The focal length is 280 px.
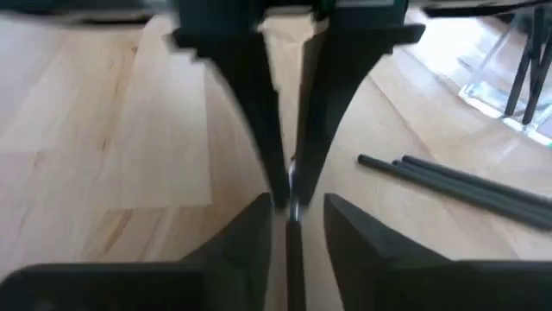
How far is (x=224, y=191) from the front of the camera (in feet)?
0.421

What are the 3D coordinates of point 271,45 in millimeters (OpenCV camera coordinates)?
(-2, -99, 247)

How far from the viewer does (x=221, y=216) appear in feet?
0.391

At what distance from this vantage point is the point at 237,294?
0.145ft

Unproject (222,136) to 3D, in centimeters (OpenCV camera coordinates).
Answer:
(-2.8, -1.1, 15.4)

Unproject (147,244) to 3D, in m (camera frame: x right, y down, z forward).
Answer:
(-0.048, 0.033, 0.105)

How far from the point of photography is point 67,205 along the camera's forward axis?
0.362 ft

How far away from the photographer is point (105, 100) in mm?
158

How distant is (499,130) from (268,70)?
21.7 centimetres

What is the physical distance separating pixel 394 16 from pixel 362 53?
0.017 meters

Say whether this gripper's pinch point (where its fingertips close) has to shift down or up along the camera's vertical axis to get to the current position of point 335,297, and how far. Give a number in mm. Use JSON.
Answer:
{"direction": "down", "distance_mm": 34}

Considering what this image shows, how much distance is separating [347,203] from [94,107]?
14.3 centimetres

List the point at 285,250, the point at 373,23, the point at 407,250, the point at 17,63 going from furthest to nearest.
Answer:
the point at 17,63
the point at 285,250
the point at 373,23
the point at 407,250

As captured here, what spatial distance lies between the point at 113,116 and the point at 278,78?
0.114m

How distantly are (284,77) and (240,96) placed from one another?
124 millimetres

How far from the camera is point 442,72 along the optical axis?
10.90 inches

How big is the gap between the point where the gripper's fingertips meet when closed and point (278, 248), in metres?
0.021

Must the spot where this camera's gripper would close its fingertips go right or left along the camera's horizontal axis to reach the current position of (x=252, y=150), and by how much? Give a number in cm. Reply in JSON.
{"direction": "left", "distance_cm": 2.2}

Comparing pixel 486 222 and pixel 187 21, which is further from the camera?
pixel 486 222

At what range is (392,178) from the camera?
0.508ft

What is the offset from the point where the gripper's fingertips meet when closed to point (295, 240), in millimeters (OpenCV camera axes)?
(-2, 16, 8)

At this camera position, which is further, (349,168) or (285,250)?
(349,168)

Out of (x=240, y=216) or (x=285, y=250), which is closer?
(x=240, y=216)

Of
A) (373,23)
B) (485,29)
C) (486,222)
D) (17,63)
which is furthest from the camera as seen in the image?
(485,29)

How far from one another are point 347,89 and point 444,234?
0.300 feet

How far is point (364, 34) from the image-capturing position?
81mm

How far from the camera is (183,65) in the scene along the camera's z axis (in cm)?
19.8
